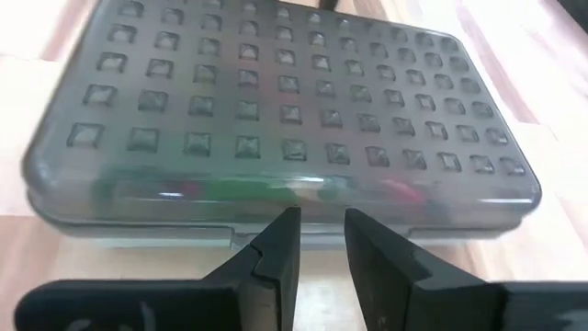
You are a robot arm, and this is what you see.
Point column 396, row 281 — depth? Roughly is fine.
6 centimeters, roughly.
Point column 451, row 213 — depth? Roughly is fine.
12 centimeters, roughly.
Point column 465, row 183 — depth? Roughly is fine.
12 centimeters, roughly.
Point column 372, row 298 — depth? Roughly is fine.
8 centimeters, roughly.
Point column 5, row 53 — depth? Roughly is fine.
18 centimeters, roughly.
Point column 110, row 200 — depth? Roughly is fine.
9 centimeters, roughly.
